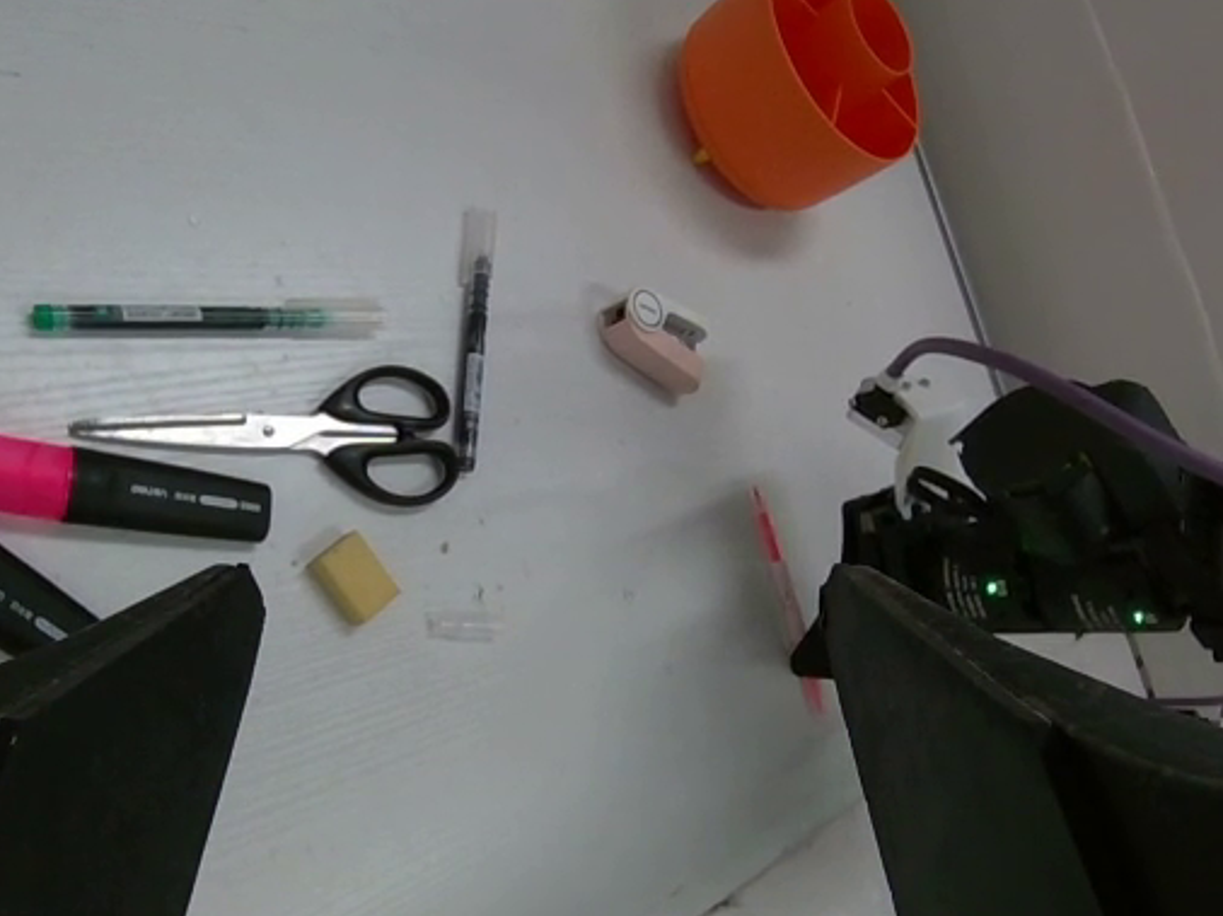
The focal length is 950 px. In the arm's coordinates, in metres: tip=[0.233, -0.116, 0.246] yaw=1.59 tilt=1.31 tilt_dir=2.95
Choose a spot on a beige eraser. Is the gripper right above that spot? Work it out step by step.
Beige eraser: pixel (346, 569)
Going straight down, the gripper lands at: (146, 716)
Gap right in the image: about 0.066 m
Gap up in the image: about 0.062 m
Image right, in the arm's axes = (cos(yaw), sin(yaw)) = (cos(1.59), sin(1.59)) = (-0.019, 1.000)
Image up, in the arm's axes = (-sin(yaw), cos(yaw)) = (-1.000, -0.019)
Move = gap right * image right + gap up * image up = 0.066 * (-0.019, 1.000) + 0.062 * (-1.000, -0.019) = (-0.063, 0.065) m
Goal = tip + move = (0.233, -0.116) + (-0.063, 0.065) = (0.170, -0.051) m
Distance to move = sqrt((-0.063)^2 + 0.065^2) = 0.091 m
Lined up (within 0.02 m)? 0.091 >= 0.02, so no
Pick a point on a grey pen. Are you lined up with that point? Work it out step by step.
Grey pen: pixel (477, 223)
Going straight down, the gripper lands at: (146, 716)
Gap right in the image: about 0.124 m
Gap up in the image: about 0.253 m
Image right, in the arm's axes = (cos(yaw), sin(yaw)) = (cos(1.59), sin(1.59)) = (-0.019, 1.000)
Image up, in the arm's axes = (-sin(yaw), cos(yaw)) = (-1.000, -0.019)
Move = gap right * image right + gap up * image up = 0.124 * (-0.019, 1.000) + 0.253 * (-1.000, -0.019) = (-0.255, 0.119) m
Goal = tip + move = (0.233, -0.116) + (-0.255, 0.119) = (-0.022, 0.003) m
Distance to move = sqrt((-0.255)^2 + 0.119^2) = 0.281 m
Lined up (within 0.02 m)? 0.281 >= 0.02, so no
